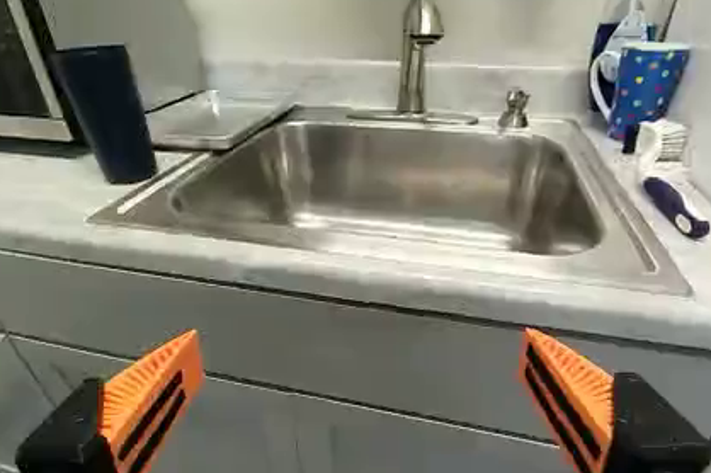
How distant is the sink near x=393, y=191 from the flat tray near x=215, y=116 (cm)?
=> about 38.1 centimetres
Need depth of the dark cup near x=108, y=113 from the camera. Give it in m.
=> about 0.510 metres
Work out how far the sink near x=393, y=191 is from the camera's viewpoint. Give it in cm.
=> about 83.6 centimetres
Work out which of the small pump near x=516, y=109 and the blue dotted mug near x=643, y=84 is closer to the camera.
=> the blue dotted mug
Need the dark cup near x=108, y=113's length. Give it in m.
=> about 0.168 metres
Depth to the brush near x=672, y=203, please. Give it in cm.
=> about 45.1 centimetres
